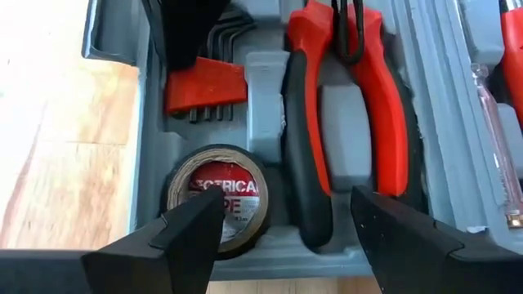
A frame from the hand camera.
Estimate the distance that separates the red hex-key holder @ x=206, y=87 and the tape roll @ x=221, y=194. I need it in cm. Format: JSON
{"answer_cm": 4.5}

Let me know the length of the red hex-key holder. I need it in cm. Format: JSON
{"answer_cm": 3.3}

